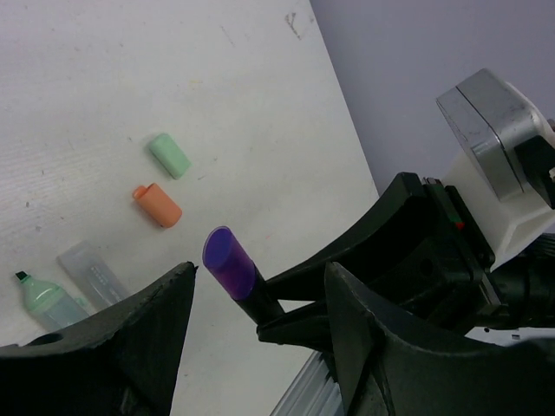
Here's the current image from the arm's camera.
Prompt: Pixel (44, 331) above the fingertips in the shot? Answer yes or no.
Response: No.

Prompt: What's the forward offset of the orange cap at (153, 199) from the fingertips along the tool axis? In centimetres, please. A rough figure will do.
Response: That'd be 13cm.

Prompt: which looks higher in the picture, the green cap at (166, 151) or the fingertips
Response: The green cap at (166, 151) is higher in the picture.

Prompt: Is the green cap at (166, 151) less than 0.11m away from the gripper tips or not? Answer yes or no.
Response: no

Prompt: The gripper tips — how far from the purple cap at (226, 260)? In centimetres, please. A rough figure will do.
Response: Around 3cm to the purple cap at (226, 260).

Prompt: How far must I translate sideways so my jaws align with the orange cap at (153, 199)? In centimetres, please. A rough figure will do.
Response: 11cm to the left to line up with the orange cap at (153, 199).

